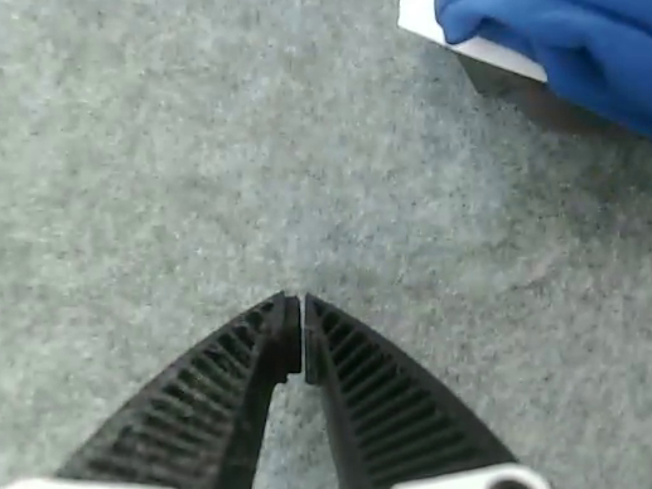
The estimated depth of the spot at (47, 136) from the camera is 5.3 in.
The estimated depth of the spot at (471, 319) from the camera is 5.6 in.
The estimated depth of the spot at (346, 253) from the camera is 5.5 in.
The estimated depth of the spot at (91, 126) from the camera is 5.3 in.
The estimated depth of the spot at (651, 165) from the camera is 5.8 in.
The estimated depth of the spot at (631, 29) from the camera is 3.4 in.
